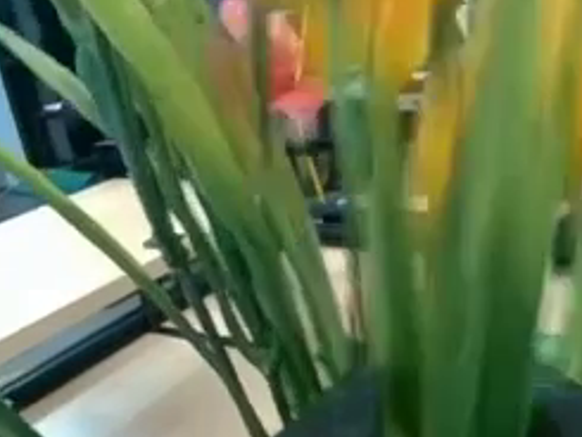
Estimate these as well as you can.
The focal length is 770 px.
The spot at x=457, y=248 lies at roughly 9cm from the camera.
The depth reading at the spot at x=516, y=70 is 9cm.
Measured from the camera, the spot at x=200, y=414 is 57cm away.
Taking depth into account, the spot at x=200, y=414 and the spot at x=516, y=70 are 51cm apart.
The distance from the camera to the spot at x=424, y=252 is 9cm.
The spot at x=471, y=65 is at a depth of 9cm.
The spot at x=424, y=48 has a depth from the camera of 9cm.
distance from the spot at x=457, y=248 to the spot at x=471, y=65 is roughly 2cm
